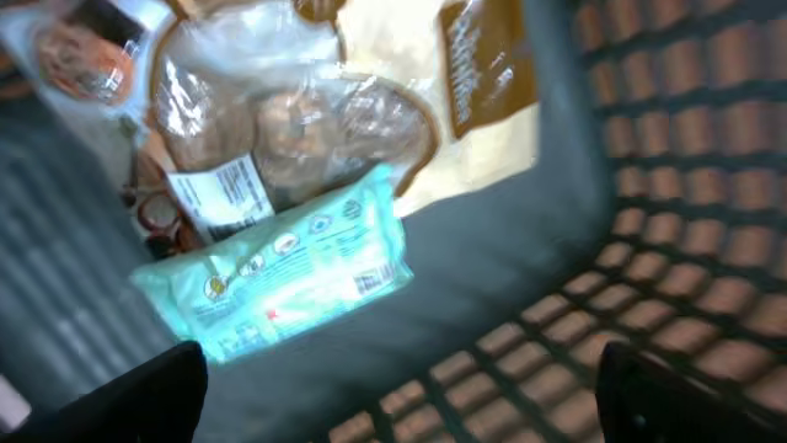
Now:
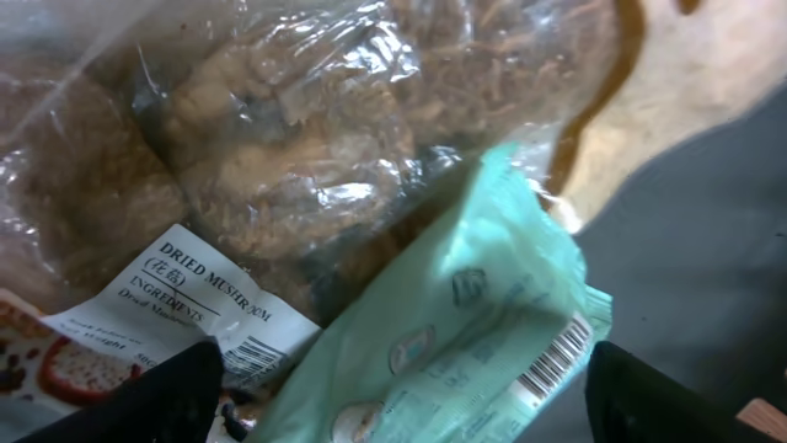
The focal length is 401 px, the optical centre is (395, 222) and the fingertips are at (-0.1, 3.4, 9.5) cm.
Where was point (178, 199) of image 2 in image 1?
[252, 145]
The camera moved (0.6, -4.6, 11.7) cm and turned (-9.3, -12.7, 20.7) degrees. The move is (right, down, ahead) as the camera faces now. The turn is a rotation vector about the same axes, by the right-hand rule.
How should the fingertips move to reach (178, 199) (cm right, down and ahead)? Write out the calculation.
Same point in image 1: (252, 145)
Lens distortion: small
With the camera's turn undone = (252, 145) rotated by (9.3, 12.7, -20.7) degrees = (313, 122)
Parallax in x = 313 - 178 = 135 px
Pixels from centre = 313 - 395 = -82 px
Depth = (focal length * move right - pixels from centre * move ahead) / parallax = (401 * 0.6 - (-82) * 11.7) / 135 = (240.6 - (-959.4)) / 135 = 1200 / 135 = 8.9 cm
Right of the camera = (x - centre x) * depth / focal length = (178 - 395) * 8.9 / 401 = -4.8 cm
Down from the camera = (y - centre y) * depth / focal length = (199 - 222) * 8.9 / 401 = -0.5 cm
From the fingertips = (right, down, depth) - fingertips = (-4.8, -0.5, 8.9) - (-0.1, 3.4, 9.5) = (-4.7, -3.9, -0.6) cm
Between the fingers? no
